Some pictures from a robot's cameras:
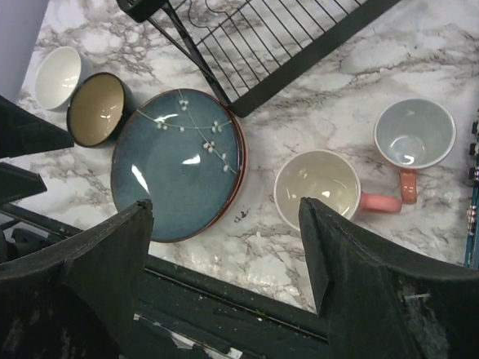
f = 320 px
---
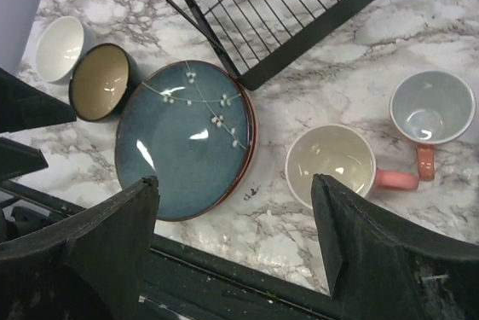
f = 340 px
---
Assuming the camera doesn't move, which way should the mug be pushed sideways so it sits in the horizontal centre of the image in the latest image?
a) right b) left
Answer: b
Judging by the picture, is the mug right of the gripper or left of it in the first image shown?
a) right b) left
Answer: a
